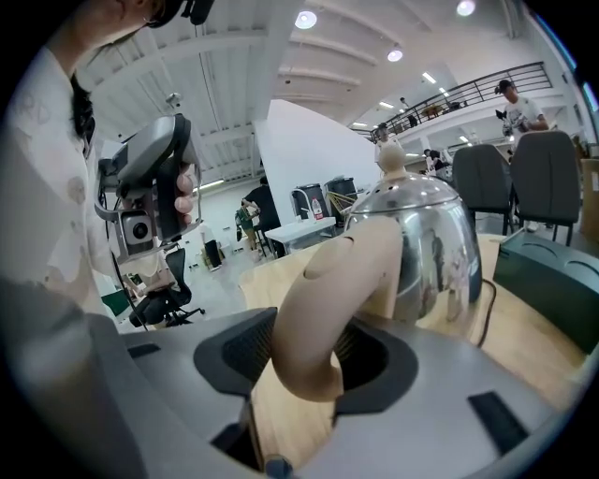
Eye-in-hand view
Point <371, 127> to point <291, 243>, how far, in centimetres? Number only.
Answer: 775.1
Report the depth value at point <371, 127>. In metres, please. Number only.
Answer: 5.401
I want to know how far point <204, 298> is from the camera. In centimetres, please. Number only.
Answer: 219.6
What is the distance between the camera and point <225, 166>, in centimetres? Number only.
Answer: 364.7
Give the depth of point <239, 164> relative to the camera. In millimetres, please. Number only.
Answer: 3813
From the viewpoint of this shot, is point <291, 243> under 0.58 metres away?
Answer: No.
